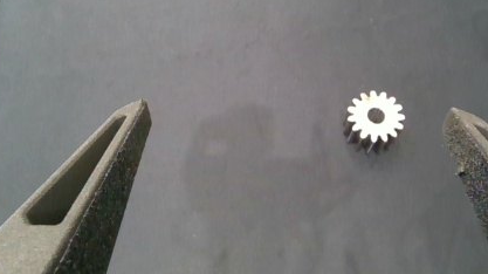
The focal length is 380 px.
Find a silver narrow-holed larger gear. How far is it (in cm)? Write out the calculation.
Location: (373, 121)
Endpoints: (358, 145), (388, 97)
Apparent span = √((388 − 358)² + (145 − 97)²) = 57 px
Actual span ≈ 5.0 cm
Depth = focal length × actual span ÷ apparent span = 380 × 5.0 ÷ 57 = 33.3 cm
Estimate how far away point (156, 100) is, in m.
0.38
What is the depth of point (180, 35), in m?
0.41
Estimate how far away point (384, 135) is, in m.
0.33
